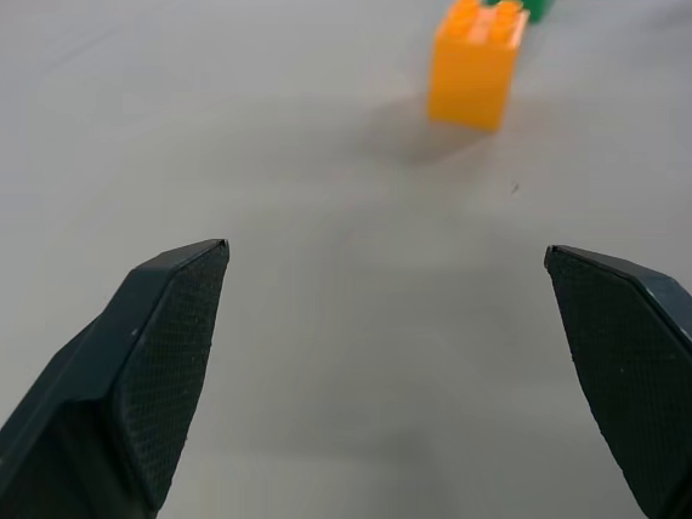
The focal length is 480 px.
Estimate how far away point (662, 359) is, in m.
0.066
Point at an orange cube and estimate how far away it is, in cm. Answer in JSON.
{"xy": [478, 39], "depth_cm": 18.2}
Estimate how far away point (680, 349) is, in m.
0.064
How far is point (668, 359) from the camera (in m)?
0.065
